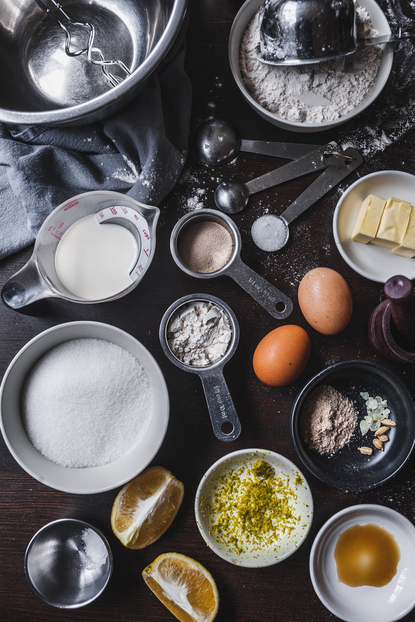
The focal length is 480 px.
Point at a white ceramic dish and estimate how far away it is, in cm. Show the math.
Pixel: (298, 506)
Edge pixels: (226, 455), (284, 558)
Size in pixels = √((284 - 226)² + (558 - 455)²) = 118 px
Actual size ≈ 9.9 cm
Distance = focal length · actual size / size in pixels = 480 · 9.9 / 118 = 40.3 cm
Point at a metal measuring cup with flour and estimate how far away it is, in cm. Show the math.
Pixel: (204, 352)
Edge pixels: (188, 296), (229, 440)
Size in pixels = √((229 - 188)² + (440 - 296)²) = 150 px
Actual size ≈ 12.5 cm
Distance = focal length · actual size / size in pixels = 480 · 12.5 / 150 = 40.0 cm
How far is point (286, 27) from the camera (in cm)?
37.7
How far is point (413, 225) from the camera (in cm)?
40.6
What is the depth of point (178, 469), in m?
0.414
